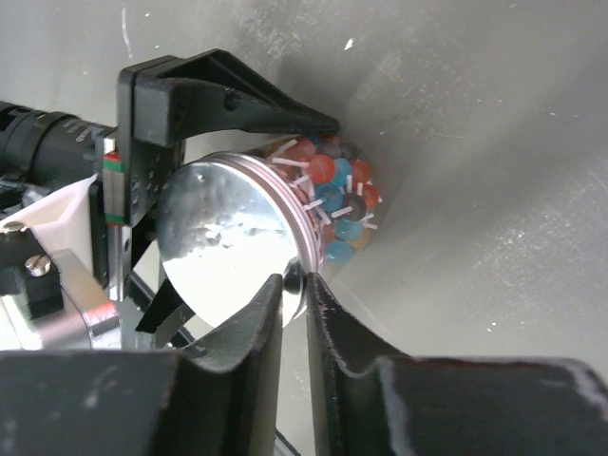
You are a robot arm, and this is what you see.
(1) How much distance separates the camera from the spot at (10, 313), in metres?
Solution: That's 0.098 m.
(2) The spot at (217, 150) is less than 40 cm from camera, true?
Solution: yes
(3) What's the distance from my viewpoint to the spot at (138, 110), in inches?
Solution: 5.0 in or so.
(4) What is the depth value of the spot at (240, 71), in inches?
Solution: 8.0 in or so.
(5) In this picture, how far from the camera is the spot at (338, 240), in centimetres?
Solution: It's roughly 19.0 cm from the lens.
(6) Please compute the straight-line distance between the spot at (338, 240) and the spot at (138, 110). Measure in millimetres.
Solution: I'd say 108 mm.
